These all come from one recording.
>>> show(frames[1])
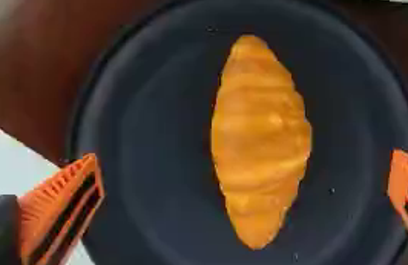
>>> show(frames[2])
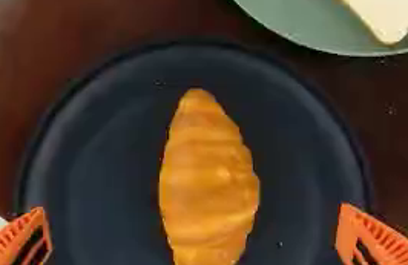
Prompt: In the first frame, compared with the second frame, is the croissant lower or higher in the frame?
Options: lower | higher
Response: higher

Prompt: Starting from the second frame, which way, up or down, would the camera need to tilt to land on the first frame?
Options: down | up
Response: down

